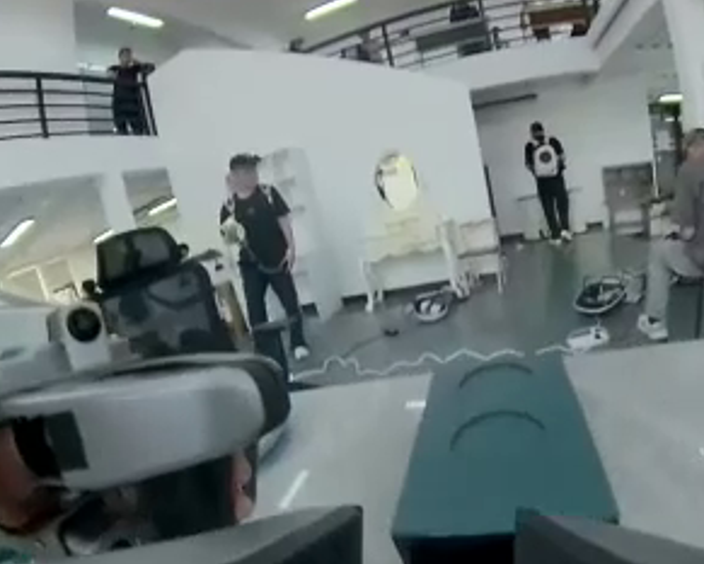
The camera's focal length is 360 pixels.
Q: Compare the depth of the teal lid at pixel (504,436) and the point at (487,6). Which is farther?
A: The point at (487,6).
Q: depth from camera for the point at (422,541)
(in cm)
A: 19.4 cm.
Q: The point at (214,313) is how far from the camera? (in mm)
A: 1600 mm.
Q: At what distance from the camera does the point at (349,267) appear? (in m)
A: 4.388 m.
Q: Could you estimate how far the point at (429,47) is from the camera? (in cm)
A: 485.2 cm.
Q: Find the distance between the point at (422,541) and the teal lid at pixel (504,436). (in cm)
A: 11.4 cm.
